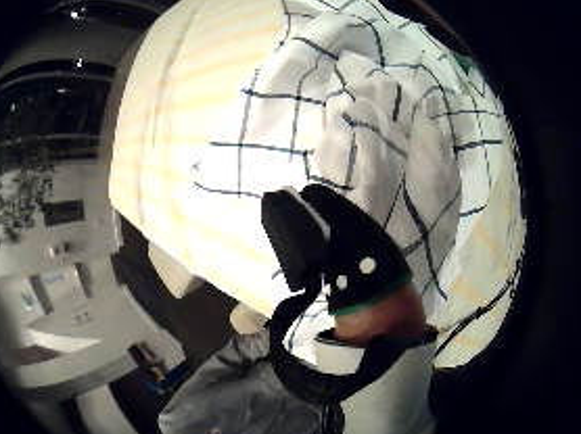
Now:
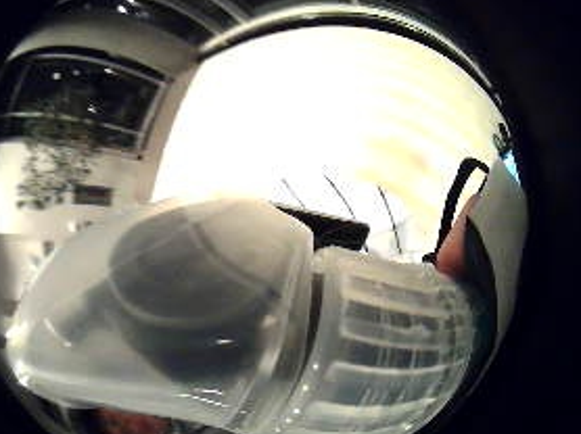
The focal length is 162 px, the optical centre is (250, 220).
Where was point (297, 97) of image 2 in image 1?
out of view
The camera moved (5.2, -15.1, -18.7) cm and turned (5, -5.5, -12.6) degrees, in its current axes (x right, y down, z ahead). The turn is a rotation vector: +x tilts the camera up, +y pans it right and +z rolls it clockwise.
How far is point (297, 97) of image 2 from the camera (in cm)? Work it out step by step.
In image 1: out of view, so can't triangulate
Estimated depth: about 29.4 cm
